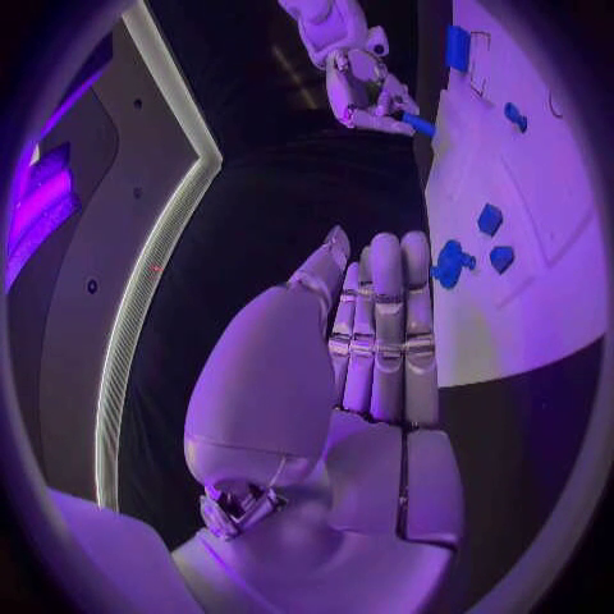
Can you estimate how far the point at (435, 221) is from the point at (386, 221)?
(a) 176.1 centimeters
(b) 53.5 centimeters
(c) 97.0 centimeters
(b)
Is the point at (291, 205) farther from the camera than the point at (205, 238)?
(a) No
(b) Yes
(a)
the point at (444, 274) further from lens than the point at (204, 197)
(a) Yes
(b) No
(b)
